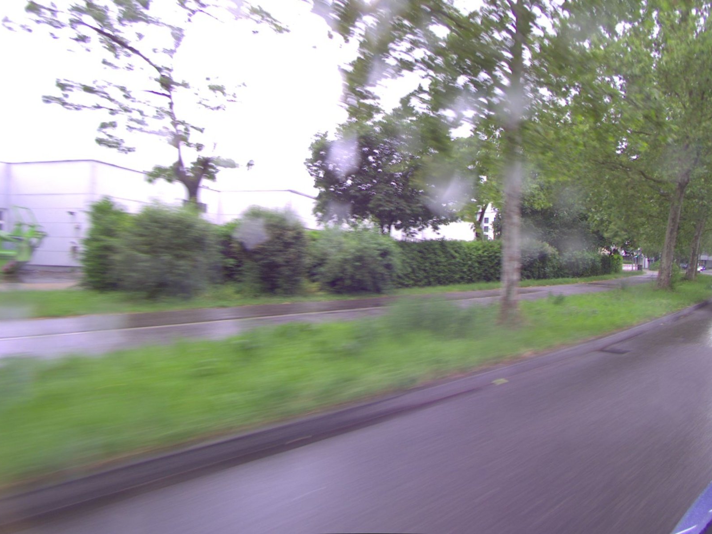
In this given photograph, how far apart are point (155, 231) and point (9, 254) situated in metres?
14.0

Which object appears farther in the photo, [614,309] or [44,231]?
[44,231]

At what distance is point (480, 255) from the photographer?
2533 cm

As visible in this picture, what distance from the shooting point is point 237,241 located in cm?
1351

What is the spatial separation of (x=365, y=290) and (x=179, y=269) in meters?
6.64

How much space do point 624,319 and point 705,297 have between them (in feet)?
32.3

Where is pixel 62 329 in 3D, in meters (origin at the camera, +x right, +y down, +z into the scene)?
(-5.44, 1.11, 8.43)

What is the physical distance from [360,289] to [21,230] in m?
21.3

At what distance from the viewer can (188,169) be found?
1767 cm

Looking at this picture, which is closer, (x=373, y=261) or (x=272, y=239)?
(x=272, y=239)

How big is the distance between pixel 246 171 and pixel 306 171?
253 inches

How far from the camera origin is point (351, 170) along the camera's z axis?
2151 cm

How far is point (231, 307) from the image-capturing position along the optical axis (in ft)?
38.9

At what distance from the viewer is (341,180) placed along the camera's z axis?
2471 centimetres

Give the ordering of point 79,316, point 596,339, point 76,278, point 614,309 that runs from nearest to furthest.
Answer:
point 596,339, point 79,316, point 614,309, point 76,278

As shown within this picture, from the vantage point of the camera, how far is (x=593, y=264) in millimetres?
44691

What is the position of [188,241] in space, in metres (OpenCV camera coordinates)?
(-4.46, -0.66, 11.96)

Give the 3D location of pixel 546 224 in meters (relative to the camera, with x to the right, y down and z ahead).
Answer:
(17.85, -3.83, 40.70)

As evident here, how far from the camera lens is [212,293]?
13.0m

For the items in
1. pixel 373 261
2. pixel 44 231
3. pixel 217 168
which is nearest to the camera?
pixel 373 261

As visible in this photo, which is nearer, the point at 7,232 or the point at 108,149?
the point at 108,149

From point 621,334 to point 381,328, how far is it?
5.16m

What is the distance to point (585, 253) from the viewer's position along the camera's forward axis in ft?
138
